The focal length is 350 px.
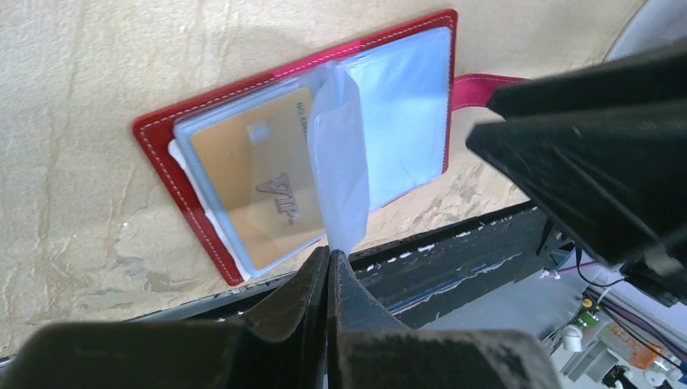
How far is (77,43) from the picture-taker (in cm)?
10.9

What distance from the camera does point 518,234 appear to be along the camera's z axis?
375 mm

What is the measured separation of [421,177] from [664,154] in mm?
122

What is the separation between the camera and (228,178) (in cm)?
15.4

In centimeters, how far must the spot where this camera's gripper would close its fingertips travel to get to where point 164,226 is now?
7.7

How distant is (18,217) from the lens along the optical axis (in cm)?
12.4

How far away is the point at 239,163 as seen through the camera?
0.153 metres

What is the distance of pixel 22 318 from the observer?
144 millimetres

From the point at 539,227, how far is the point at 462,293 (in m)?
0.125

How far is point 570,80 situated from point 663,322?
2.677 feet

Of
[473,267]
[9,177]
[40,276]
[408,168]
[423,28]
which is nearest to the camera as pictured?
[9,177]

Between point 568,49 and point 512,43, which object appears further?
point 568,49

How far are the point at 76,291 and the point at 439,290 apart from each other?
27.9 cm

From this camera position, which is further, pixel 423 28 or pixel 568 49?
pixel 568 49

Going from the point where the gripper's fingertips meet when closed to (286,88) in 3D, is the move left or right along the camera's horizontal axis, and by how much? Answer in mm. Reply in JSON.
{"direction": "left", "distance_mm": 19}

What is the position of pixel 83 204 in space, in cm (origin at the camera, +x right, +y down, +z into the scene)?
(-10.3, 0.3, 13.4)

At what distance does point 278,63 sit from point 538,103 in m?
0.125

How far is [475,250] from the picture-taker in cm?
33.7

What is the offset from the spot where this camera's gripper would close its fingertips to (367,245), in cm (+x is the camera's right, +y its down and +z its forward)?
(2.1, 0.9, 9.9)

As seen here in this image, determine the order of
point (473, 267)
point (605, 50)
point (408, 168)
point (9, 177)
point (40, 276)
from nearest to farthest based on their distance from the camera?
point (9, 177), point (40, 276), point (408, 168), point (605, 50), point (473, 267)

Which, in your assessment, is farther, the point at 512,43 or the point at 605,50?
the point at 605,50

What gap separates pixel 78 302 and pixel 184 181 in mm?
73

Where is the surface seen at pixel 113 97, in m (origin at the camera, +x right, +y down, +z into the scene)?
(-0.083, -0.035, 0.121)

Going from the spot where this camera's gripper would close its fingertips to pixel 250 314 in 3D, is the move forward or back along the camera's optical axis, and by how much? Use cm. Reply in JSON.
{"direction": "back", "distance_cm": 7.0}

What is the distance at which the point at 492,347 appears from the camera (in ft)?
0.104

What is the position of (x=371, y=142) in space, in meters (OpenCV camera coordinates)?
(0.012, -0.029, 0.185)

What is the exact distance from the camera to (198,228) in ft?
0.541
